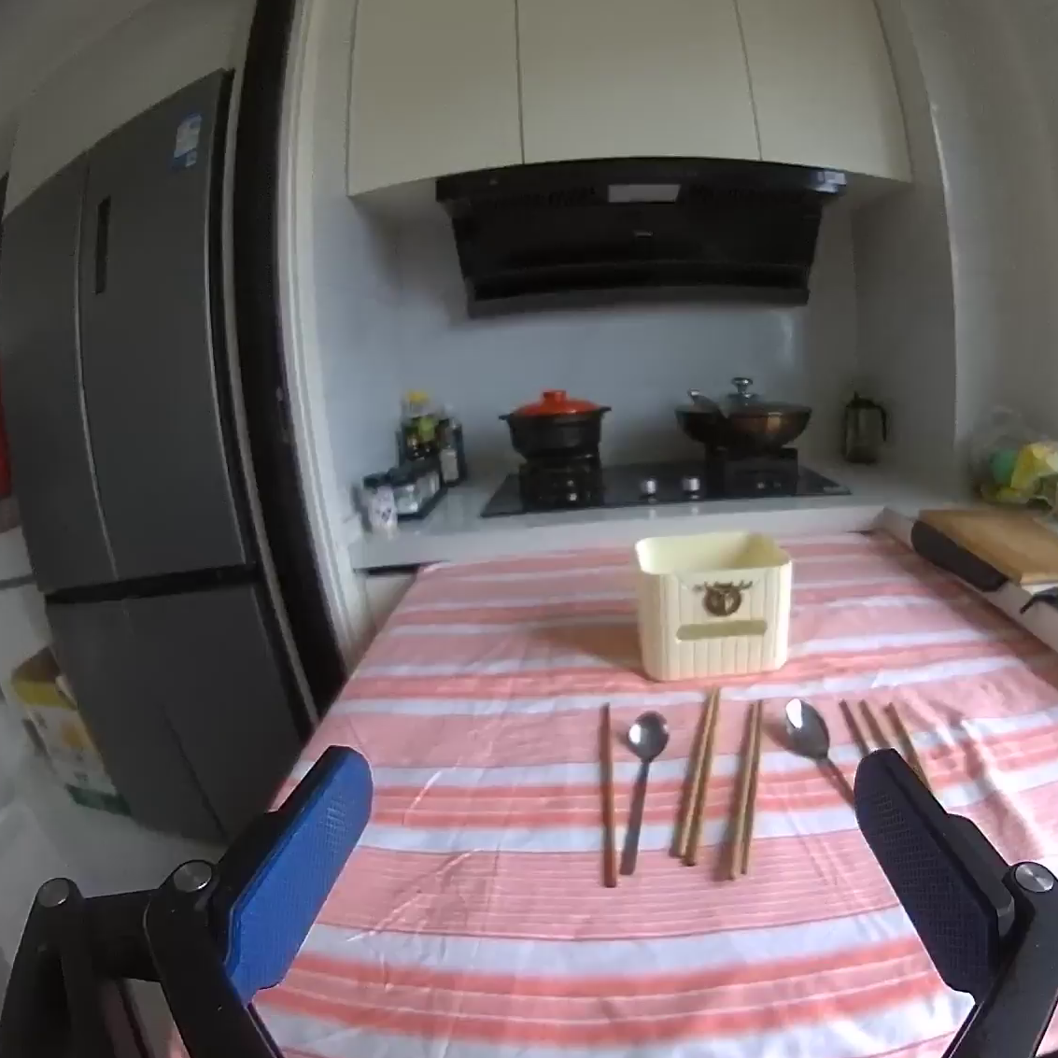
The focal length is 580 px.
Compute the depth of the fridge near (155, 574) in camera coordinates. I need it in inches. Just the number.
36.9
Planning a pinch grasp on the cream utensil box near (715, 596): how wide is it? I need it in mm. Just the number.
160
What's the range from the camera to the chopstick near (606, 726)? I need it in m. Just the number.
0.540
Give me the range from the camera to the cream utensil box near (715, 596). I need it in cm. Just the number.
57.3
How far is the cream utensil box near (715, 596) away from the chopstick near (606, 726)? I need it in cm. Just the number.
16.8
